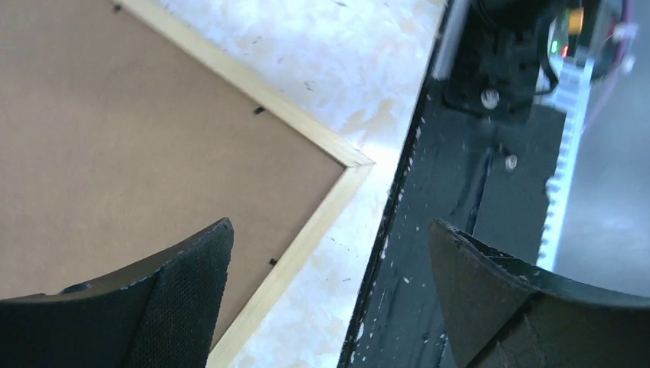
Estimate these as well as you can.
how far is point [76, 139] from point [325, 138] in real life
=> 189 millimetres.
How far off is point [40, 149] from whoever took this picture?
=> 246 millimetres.
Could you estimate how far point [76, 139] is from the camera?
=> 249 millimetres.
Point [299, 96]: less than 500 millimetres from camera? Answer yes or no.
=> Yes.
